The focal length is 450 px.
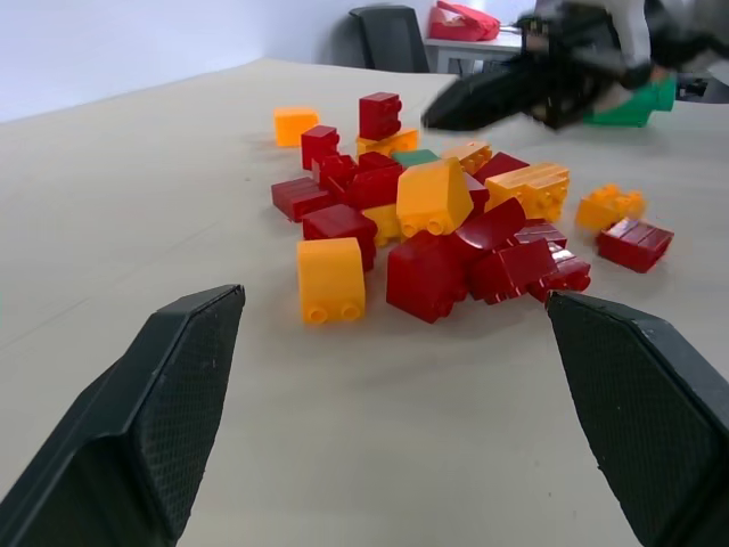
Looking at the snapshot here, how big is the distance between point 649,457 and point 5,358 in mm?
259

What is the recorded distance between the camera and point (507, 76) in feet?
0.800

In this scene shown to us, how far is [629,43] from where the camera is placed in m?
0.221

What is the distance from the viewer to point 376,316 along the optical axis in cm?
24.2

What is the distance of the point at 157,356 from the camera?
66 mm

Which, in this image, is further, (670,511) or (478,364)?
(478,364)

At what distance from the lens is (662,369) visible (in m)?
0.066

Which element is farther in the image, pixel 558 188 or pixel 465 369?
pixel 558 188

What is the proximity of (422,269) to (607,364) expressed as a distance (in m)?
0.150

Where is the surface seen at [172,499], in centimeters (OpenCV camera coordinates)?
(-2.8, 3.3, 6.6)

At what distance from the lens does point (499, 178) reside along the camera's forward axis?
304 millimetres

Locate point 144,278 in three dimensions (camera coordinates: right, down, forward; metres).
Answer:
(-0.132, 0.002, 0.268)

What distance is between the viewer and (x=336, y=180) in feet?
1.060

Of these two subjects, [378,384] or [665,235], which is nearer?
[378,384]

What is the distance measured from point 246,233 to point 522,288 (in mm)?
188

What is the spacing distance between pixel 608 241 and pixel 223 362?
0.268 metres

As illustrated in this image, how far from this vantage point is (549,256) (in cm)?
23.4

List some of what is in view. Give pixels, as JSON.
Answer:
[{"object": "green block", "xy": [416, 157]}]
